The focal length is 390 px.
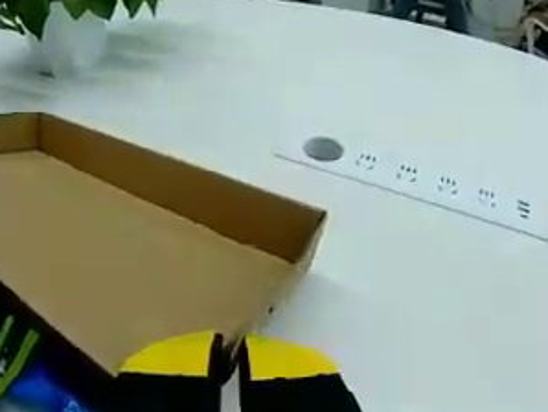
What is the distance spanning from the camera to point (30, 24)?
0.385 meters

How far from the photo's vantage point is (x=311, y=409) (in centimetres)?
7.5

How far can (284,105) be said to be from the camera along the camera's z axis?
453 millimetres

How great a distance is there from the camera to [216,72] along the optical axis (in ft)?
1.721

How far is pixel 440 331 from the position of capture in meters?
0.233

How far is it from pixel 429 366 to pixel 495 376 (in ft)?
0.161

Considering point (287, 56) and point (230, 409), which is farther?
point (287, 56)

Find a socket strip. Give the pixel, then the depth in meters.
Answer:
(438, 190), 0.340 meters

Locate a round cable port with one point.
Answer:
(322, 149)

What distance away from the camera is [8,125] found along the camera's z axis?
0.299 m

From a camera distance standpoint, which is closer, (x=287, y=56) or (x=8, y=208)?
(x=8, y=208)

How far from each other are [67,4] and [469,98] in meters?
0.572

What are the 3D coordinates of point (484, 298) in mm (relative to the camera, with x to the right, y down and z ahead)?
(156, 71, 250)

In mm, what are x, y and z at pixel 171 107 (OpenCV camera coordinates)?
(-123, -119, 449)

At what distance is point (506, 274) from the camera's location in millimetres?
265

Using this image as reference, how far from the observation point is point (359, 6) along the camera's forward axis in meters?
2.626

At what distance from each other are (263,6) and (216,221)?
2.434ft

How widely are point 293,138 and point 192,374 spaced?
1.089ft

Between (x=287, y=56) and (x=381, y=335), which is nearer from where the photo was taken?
(x=381, y=335)
